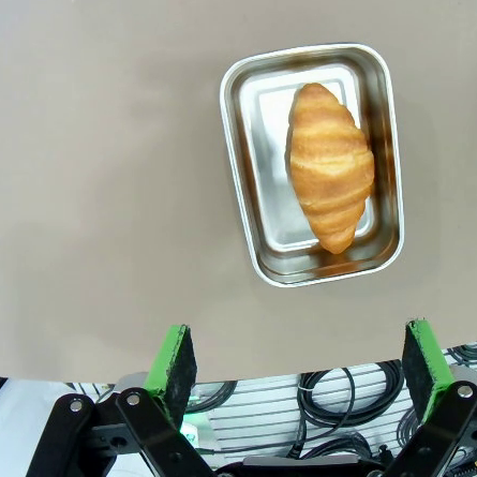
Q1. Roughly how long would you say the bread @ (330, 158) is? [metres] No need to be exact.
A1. 0.14 m.

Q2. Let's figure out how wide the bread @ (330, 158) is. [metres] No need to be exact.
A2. 0.07 m.

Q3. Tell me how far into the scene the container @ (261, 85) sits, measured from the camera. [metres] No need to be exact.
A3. 0.32 m.

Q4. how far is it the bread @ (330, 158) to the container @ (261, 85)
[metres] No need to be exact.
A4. 0.09 m.

